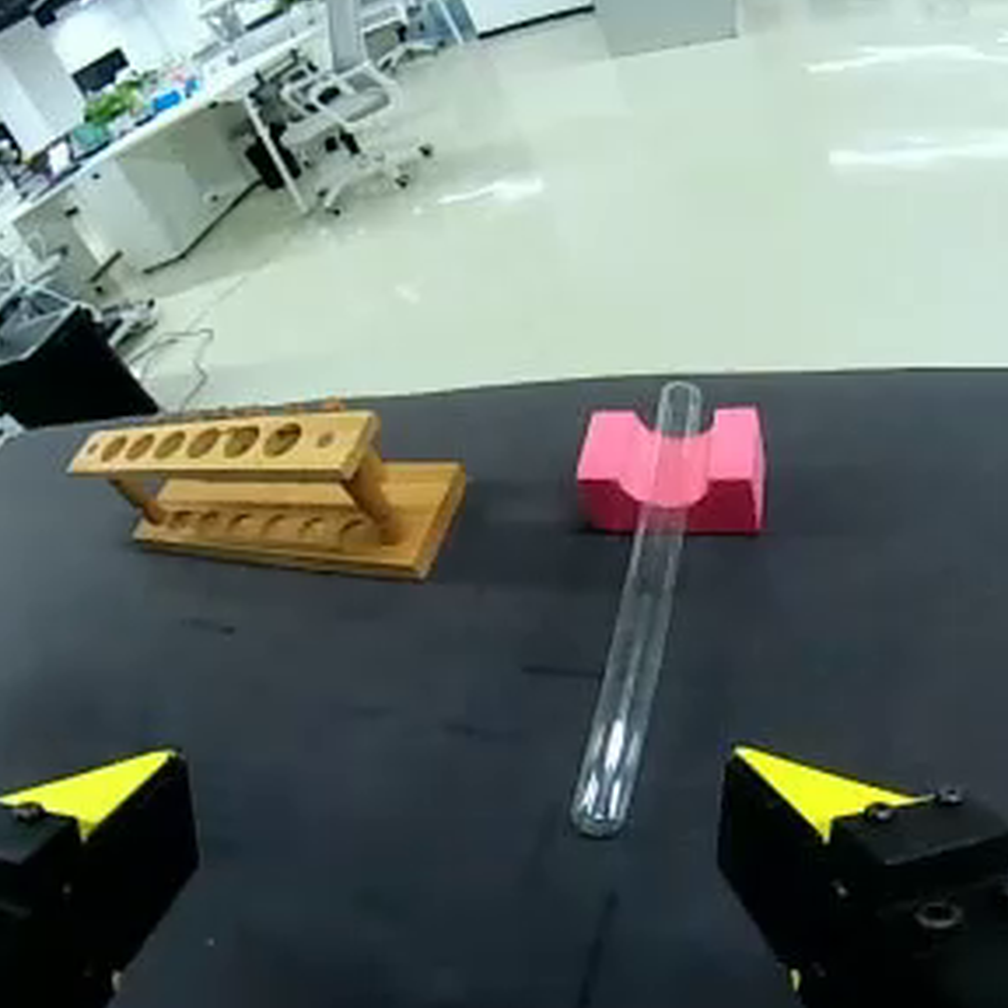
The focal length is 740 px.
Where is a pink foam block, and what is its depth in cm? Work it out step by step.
Position in the image: (712, 477)
Opposite edges: (579, 470), (764, 470)
Apparent span = 764 - 579 = 185 px
Real span ≈ 8.0 cm
Distance = focal length × real span / apparent span = 740 × 8.0 / 185 = 32.0 cm
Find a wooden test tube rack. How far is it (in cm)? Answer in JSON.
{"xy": [306, 509], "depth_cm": 41.6}
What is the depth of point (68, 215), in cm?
337.8
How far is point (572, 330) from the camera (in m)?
1.891
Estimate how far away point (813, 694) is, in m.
0.255
